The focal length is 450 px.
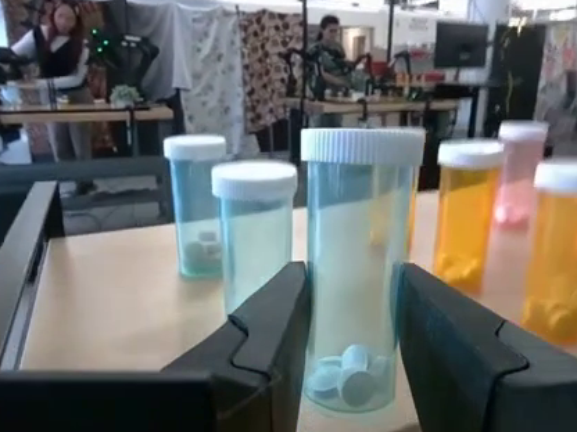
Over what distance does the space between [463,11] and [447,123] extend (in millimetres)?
1792

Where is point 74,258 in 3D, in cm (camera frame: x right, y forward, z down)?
(-10.7, 23.3, 2.1)

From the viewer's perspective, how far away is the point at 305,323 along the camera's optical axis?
9.4 centimetres

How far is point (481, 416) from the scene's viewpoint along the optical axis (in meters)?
0.06

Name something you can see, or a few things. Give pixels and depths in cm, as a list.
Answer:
- pale green medicine bottle [354, 266]: 9.2 cm

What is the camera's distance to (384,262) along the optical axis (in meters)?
0.09

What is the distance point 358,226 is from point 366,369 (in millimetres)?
32

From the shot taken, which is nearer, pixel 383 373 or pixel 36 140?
pixel 383 373

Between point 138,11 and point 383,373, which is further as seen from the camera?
point 138,11

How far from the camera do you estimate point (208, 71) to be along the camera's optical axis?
14.435ft

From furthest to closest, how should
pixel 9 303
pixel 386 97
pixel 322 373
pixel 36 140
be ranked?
pixel 386 97 → pixel 36 140 → pixel 9 303 → pixel 322 373

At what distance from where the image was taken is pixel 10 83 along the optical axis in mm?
2492

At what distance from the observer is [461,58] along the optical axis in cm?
369.3

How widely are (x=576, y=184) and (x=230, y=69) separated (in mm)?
4616

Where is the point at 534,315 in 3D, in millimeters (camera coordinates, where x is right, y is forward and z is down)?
(90, 158, 36)

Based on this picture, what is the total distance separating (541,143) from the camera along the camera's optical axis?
0.848 ft

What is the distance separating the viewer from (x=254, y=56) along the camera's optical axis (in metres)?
4.49

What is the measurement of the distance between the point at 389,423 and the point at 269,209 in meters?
0.07
